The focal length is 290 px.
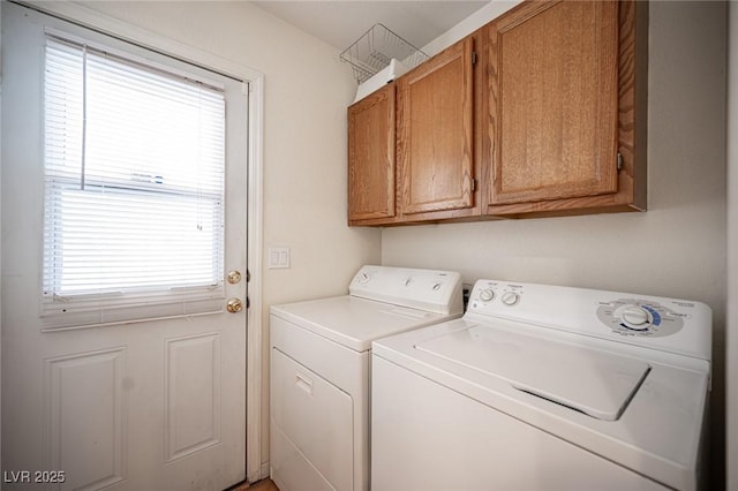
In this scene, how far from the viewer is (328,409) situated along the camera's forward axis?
3.86 feet

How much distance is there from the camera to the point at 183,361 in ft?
4.66

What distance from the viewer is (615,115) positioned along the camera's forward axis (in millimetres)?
925

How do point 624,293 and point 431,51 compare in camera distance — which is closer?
point 624,293

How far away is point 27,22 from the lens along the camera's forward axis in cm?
109

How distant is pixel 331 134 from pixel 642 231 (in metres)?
1.67

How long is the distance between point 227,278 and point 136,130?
0.77m

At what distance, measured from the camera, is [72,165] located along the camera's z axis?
116cm

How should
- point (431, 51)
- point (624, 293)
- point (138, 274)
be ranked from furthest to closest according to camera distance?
point (431, 51) → point (138, 274) → point (624, 293)

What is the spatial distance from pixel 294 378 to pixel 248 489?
733 millimetres

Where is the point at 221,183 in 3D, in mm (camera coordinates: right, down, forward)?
(-762, -320, 1521)

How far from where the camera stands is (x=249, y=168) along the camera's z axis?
160 centimetres

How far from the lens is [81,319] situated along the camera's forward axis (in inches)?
46.6

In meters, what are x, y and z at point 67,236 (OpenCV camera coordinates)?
(-1.19, -0.03, 1.15)

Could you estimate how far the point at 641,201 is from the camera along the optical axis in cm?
104

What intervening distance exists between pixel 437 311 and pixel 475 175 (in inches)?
26.0

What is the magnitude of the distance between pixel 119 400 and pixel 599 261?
6.99 ft

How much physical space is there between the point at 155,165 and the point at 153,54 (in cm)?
51

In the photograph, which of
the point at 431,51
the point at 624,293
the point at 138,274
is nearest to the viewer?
the point at 624,293

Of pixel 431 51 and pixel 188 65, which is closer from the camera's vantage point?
pixel 188 65

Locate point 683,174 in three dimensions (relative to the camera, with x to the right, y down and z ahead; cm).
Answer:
(111, -25, 103)

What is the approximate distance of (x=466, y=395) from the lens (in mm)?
761

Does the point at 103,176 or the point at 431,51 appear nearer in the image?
the point at 103,176
